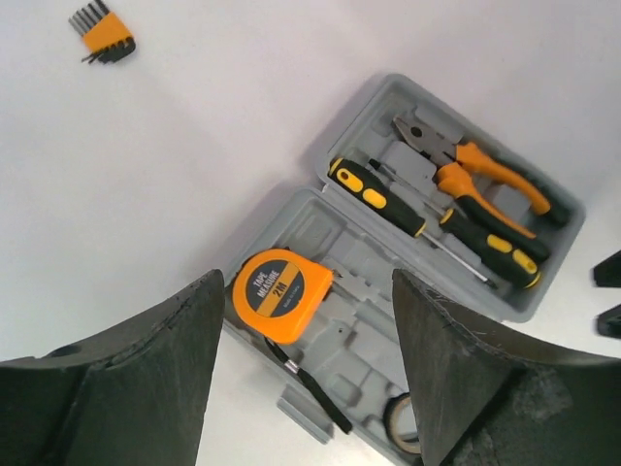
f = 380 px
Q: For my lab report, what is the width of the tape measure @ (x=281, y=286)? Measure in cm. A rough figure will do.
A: 6 cm
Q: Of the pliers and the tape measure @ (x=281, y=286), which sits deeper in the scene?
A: the pliers
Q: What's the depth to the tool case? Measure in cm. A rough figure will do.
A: 27 cm
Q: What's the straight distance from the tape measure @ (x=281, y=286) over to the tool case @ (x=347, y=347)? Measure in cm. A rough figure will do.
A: 7 cm
